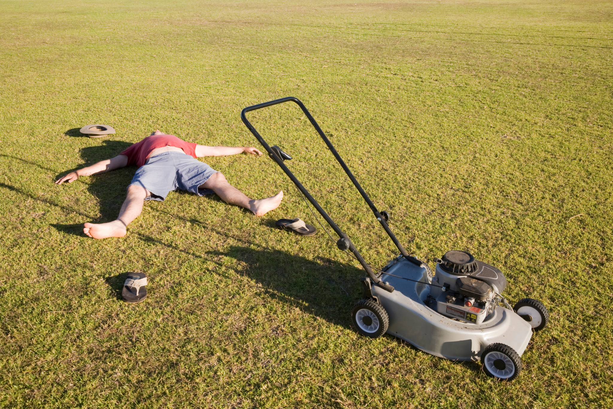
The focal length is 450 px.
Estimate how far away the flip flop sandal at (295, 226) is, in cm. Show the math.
Edges: (276, 221), (315, 233)
Real size ≈ 37.2 cm
Apparent size = sqrt((315 - 276)^2 + (233 - 221)^2) = 41 px
Distance = focal length * real size / apparent size = 450 * 37.2 / 41 = 408.3 cm
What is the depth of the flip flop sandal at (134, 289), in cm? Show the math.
Edges: (134, 272), (134, 302)
Real size ≈ 22.3 cm
Apparent size = 302 - 272 = 30 px
Distance = focal length * real size / apparent size = 450 * 22.3 / 30 = 334.5 cm
